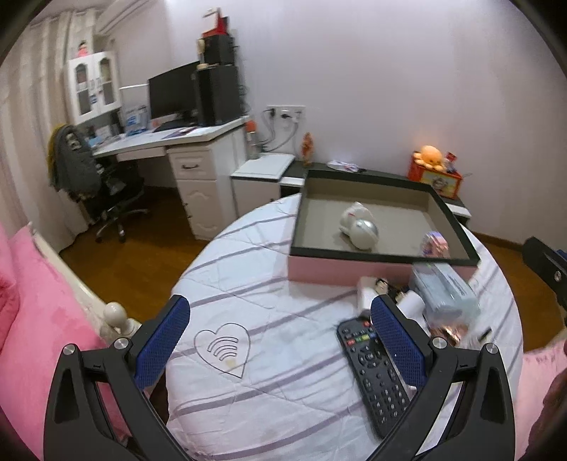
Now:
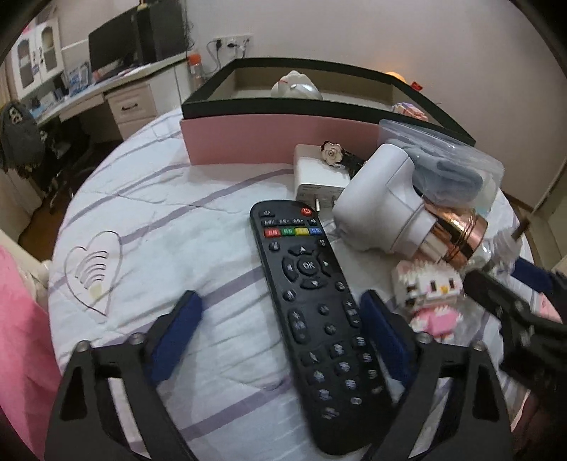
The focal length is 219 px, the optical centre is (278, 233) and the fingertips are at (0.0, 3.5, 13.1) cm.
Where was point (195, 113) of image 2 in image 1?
[298, 253]
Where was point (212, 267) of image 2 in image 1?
[312, 354]
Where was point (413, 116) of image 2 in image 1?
[437, 245]
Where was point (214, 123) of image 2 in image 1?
[310, 261]
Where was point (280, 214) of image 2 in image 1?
[353, 329]
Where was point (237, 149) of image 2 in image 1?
[323, 277]
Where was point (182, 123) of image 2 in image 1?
[290, 259]
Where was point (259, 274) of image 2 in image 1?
[338, 357]
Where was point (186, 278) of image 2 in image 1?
[297, 359]
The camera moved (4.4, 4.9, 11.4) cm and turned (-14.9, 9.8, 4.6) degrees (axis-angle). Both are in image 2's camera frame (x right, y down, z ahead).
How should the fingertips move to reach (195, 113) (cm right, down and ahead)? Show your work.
Same point in image 1: (298, 253)
Lens distortion: too large to triangulate
Estimated depth ≈ 14.2 cm
Right of the camera ≈ -6.5 cm
Down from the camera ≈ -9.3 cm
Offset = (right, down, depth) - fingertips = (-6.5, -9.3, 14.2) - (0.0, 3.5, 13.1) = (-6.5, -12.8, 1.1) cm
Between the fingers? no
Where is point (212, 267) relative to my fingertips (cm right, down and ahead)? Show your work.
Same point in image 1: (312, 354)
Lens distortion: too large to triangulate
Estimated depth ≈ 12.1 cm
Right of the camera ≈ -3.8 cm
Down from the camera ≈ 2.0 cm
Offset = (right, down, depth) - fingertips = (-3.8, 2.0, 12.1) - (0.0, 3.5, 13.1) = (-3.8, -1.5, -1.0) cm
Between the fingers? maybe
